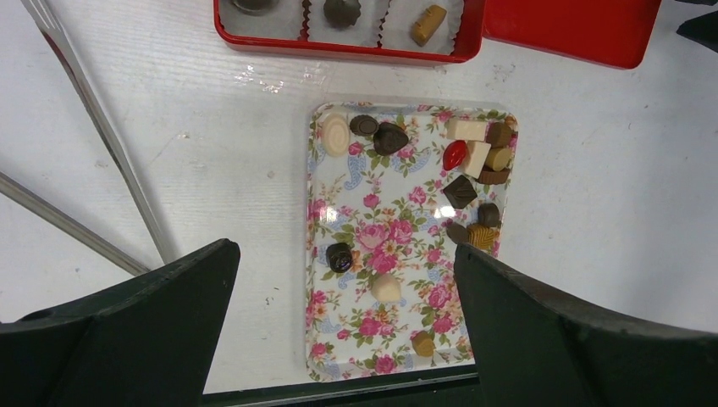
the chocolate @ <460, 192> forward offset from fingertips along the gripper's axis: 16.6 cm.
the red box @ <300, 47> forward offset from fingertips along the gripper's axis: 17.1 cm.
the floral tray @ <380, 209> forward offset from fingertips along the gripper's axis: 15.2 cm.
left/right shift for the red box @ <300, 47>: Left: 3.7 cm.
left or right from the jaws to the chocolate @ <460, 192>: Right.
L/R offset from the fingertips to the floral tray: Right: 2.7 cm.
